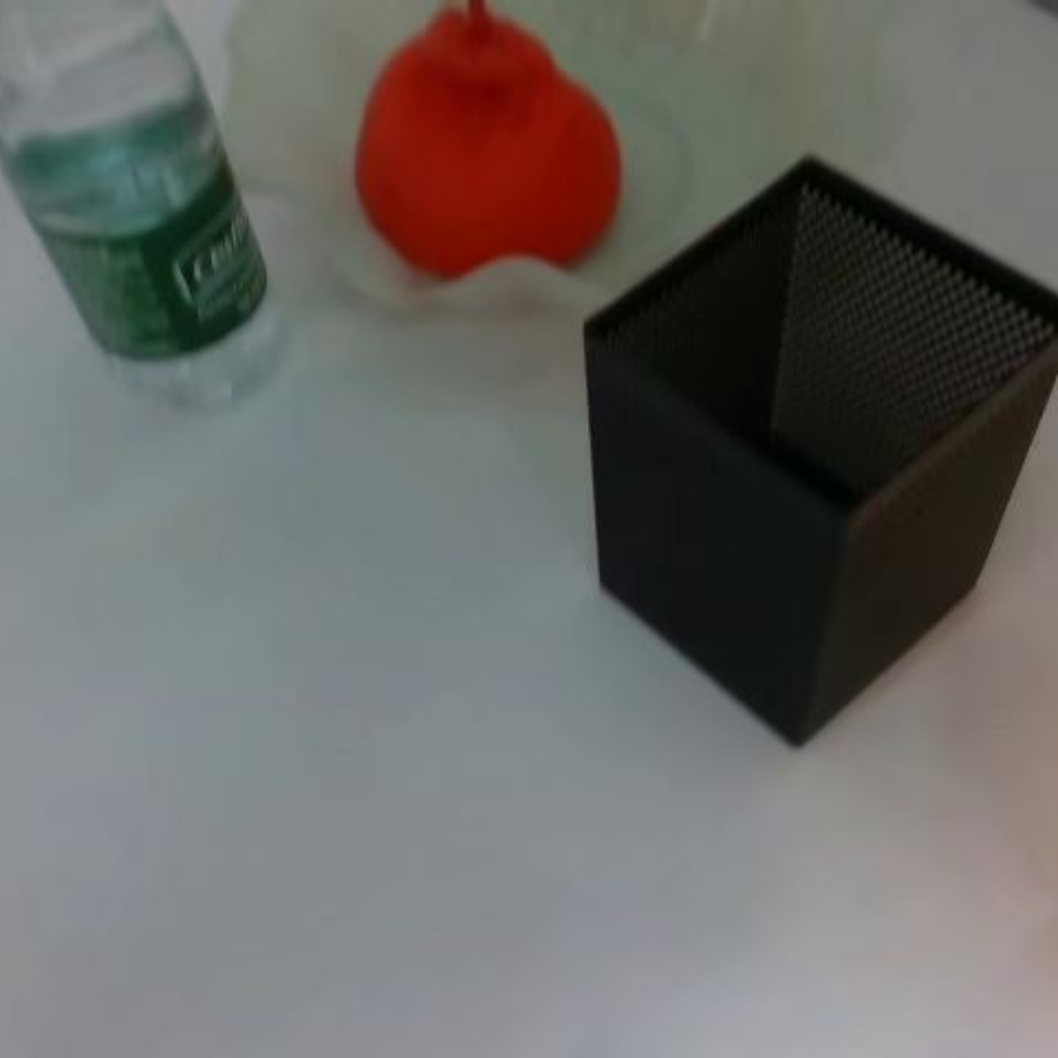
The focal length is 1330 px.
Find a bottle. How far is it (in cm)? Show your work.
Location: (128, 221)
Endpoints: (28, 224), (223, 153)
Span in pixels = √((223 − 28)² + (224 − 153)²) = 208 px
Physical span ≈ 5.7 cm
Distance from the camera = focal length × physical span ÷ span in pixels = 1330 × 5.7 ÷ 208 = 36.4 cm
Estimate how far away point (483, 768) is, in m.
0.346
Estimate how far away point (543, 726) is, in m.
0.350
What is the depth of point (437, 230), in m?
0.418
